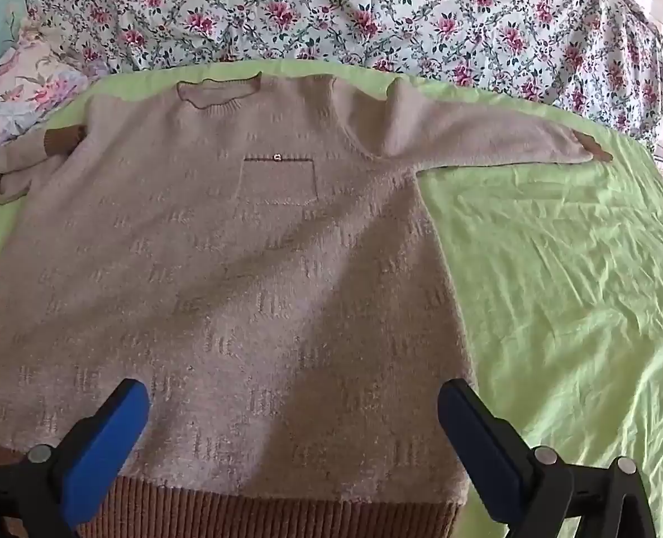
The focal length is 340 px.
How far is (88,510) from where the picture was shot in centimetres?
5.0

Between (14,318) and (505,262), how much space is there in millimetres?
454

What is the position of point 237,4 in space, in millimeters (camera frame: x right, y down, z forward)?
(-144, -461, 447)

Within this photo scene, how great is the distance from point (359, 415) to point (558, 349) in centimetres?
16.3

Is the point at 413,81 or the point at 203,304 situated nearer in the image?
the point at 203,304

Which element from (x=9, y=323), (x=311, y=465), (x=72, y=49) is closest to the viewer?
(x=311, y=465)

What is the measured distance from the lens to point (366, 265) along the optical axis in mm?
283

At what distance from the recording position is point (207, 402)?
19.5 cm

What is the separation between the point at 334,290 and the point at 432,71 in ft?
1.601

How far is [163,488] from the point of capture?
0.519 ft

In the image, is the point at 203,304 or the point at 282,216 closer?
the point at 203,304

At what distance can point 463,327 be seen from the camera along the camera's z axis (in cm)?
22.5

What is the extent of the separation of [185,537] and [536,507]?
0.188 meters

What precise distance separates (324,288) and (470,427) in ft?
0.637

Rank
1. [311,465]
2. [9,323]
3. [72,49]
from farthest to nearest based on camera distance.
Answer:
[72,49]
[9,323]
[311,465]

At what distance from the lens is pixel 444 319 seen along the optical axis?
0.234 m

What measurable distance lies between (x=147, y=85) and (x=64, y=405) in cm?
54.1

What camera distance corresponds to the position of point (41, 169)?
0.356 meters

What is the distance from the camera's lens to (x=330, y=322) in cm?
25.2

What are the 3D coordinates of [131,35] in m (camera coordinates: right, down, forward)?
(-0.360, -0.455, 0.458)

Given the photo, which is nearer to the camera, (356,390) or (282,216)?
(356,390)

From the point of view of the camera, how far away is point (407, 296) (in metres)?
0.254

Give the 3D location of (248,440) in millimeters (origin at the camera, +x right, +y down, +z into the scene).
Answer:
(-50, 107, 191)
